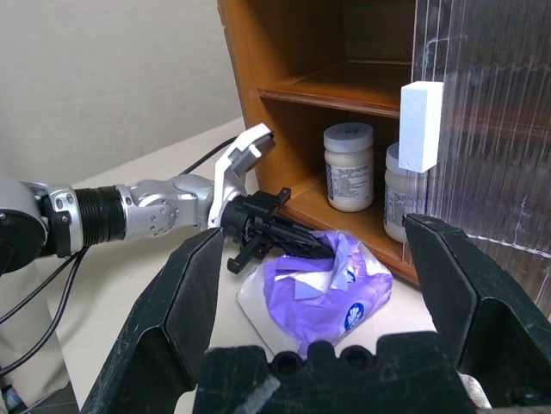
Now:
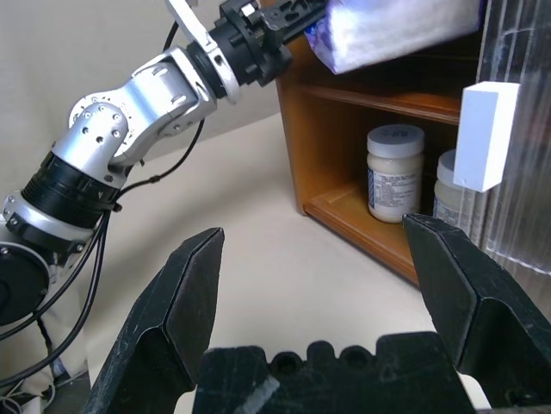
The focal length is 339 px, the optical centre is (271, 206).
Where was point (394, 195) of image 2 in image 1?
[350, 186]
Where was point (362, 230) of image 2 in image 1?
[325, 220]
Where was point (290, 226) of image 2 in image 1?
hidden
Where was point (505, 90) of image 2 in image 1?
[433, 88]
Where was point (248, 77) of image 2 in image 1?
moved
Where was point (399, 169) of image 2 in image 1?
[353, 162]
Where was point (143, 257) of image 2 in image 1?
[115, 263]
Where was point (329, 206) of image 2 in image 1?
[292, 201]
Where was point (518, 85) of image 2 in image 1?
[442, 84]
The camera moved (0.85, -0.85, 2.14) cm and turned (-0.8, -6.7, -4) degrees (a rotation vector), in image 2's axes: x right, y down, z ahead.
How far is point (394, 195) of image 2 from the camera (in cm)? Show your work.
In image 1: (350, 186)
Lens distortion: small
Corrected for the turn = (350, 186) rotated by (0.8, 6.7, 4) degrees = (395, 188)
Shift in y = 188 − 195 = -7 px, too small to triangulate
Depth by eye ≈ 34.4 cm
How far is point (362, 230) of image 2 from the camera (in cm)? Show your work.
In image 1: (325, 220)
Lens distortion: small
Corrected for the turn = (325, 220) rotated by (0.8, 6.7, 4) degrees = (366, 221)
Shift in y = 221 − 230 = -9 px, too small to triangulate
Depth by eye ≈ 35.0 cm
